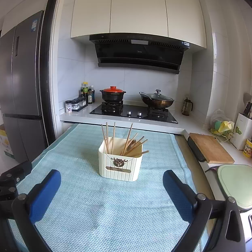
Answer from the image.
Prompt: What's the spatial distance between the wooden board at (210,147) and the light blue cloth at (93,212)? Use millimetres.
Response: 693 mm.

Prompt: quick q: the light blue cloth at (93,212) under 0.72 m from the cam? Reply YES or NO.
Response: YES.

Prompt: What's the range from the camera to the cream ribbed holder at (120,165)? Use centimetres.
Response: 43.8 cm.

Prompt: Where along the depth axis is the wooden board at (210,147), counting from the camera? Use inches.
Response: 24.0 in.

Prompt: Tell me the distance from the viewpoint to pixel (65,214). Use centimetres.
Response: 28.7 cm.

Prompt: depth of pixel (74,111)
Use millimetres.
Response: 1060 mm.

